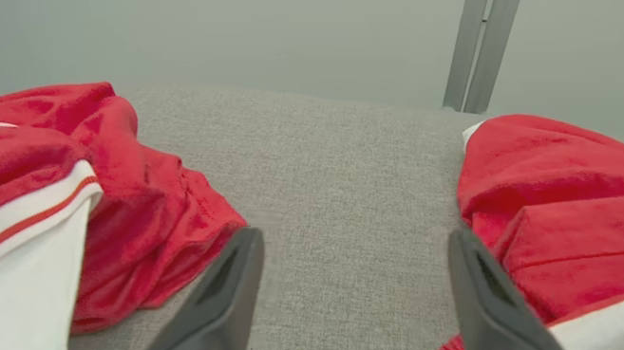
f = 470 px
Input: Tell me: pixel (x=573, y=90) or pixel (x=306, y=349), which is nearer the camera?
Output: Pixel (x=306, y=349).
Input: What's the depth to pixel (x=140, y=192)?
Output: 21.5 cm.
Input: Report the depth value at pixel (x=152, y=46).
Output: 79.0 cm.
Input: Between pixel (x=573, y=90) and pixel (x=140, y=192), how far is it?
Output: 72.3 cm.
Input: At what distance from the camera does pixel (x=7, y=14) appear?
Output: 79.4 cm.
Input: From the camera, how far is pixel (x=225, y=29)?
Output: 75.7 cm.
Input: What's the depth of pixel (x=155, y=28) in this frame?
Output: 77.4 cm.
